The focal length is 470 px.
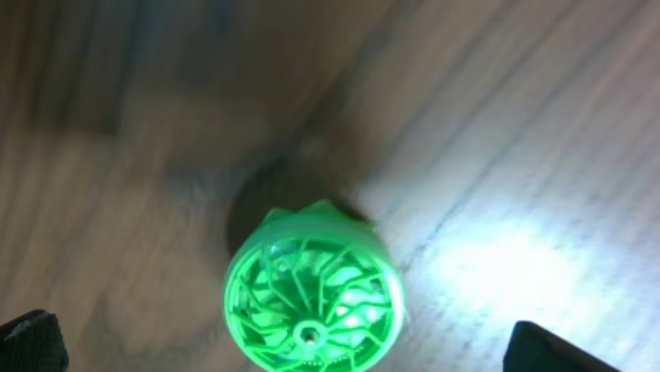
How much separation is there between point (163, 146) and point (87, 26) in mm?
41

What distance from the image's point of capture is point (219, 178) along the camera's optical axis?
0.142 meters

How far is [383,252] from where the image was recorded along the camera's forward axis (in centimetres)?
13.5

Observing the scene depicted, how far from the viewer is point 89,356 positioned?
160 mm

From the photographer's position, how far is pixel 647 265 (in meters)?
0.152

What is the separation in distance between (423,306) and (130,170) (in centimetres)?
10.4

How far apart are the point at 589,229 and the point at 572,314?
29 millimetres

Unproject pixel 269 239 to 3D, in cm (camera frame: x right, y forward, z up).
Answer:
(-1.7, 12.5, -1.5)

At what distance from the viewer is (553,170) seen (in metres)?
0.143

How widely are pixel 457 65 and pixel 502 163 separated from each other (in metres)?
0.032

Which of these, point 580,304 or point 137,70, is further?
point 580,304

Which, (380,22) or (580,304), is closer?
(380,22)

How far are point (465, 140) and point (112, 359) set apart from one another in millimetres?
142

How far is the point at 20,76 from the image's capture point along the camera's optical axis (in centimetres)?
13.2

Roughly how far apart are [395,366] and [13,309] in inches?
5.39

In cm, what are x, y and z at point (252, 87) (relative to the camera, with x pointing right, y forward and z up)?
(-2.3, 13.4, 2.9)

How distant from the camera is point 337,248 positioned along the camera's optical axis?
0.407ft

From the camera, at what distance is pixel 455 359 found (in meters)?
0.161

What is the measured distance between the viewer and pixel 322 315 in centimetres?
12.3

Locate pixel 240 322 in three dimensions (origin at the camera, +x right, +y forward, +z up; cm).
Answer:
(-2.6, 13.0, -3.9)
